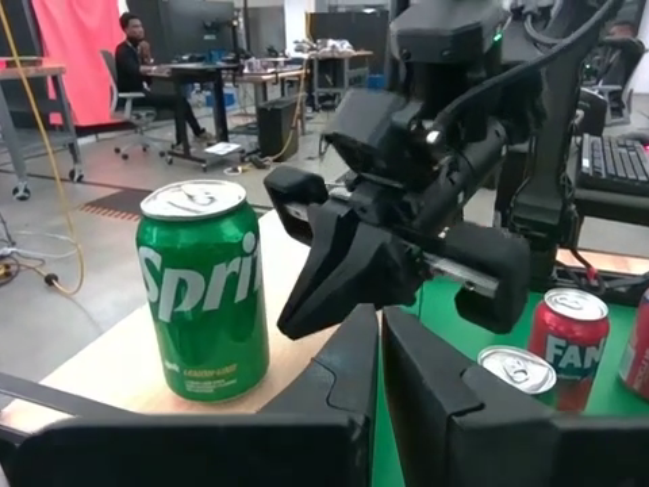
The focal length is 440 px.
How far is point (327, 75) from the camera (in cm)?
562.1
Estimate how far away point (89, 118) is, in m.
4.558
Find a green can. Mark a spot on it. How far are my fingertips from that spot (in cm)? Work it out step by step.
Where the fingertips would meet: at (379, 324), depth ≈ 11.0 cm
Green can: at (198, 230), depth ≈ 22.6 cm
Forward = object depth − fingertip depth = 22.6 − 11.0 = 11.6 cm
Right of the fingertips ≈ -8.3 cm
Down from the fingertips ≈ -2.8 cm
Straight-line distance = √(forward² + right² + down²) = √(11.6² + (-8.3)² + (-2.8)²) = 14.5 cm
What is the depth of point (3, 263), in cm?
245.6
